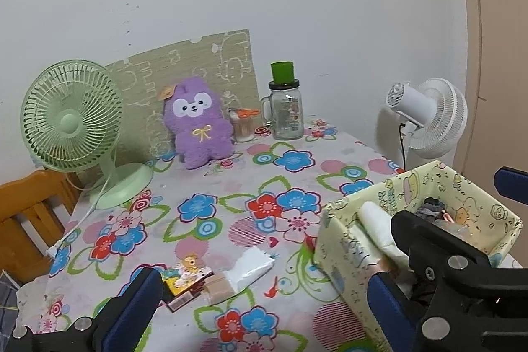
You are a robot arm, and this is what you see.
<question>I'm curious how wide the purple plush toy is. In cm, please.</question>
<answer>12.9</answer>
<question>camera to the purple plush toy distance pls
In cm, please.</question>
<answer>54.5</answer>
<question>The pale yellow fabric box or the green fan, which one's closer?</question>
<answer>pale yellow fabric box</answer>
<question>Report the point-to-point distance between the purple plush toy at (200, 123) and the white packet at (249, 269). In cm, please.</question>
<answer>37.2</answer>
